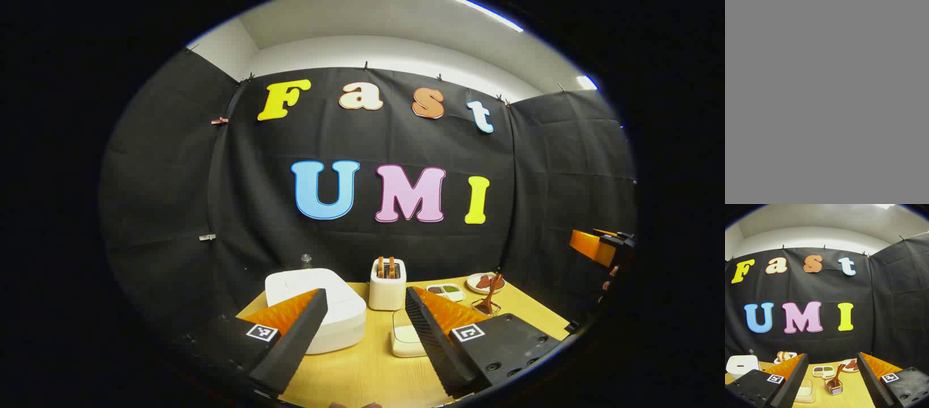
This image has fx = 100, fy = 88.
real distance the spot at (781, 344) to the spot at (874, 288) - 48.8 in.
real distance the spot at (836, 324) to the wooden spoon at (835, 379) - 24.3 in.
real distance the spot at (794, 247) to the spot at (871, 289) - 43.8 in.
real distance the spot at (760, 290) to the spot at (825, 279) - 26.8 in.
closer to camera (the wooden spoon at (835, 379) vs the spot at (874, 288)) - The wooden spoon at (835, 379).
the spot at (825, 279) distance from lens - 40.0 in.
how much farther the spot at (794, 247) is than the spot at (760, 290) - 6.2 in.
